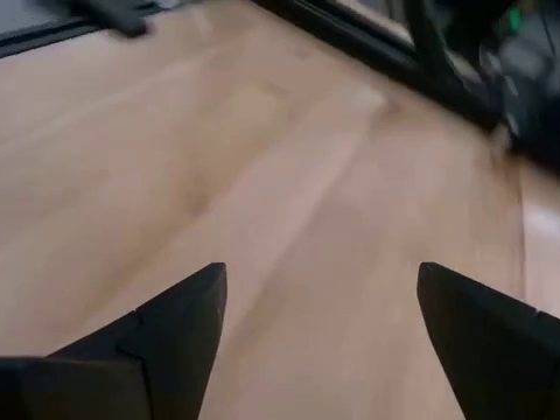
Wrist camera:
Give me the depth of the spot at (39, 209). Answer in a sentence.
The spot at (39, 209) sits about 0.164 meters away.

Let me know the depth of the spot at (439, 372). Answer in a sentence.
The camera is 0.170 meters from the spot at (439, 372).

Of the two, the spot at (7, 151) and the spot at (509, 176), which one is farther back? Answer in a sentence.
My answer is the spot at (509, 176).

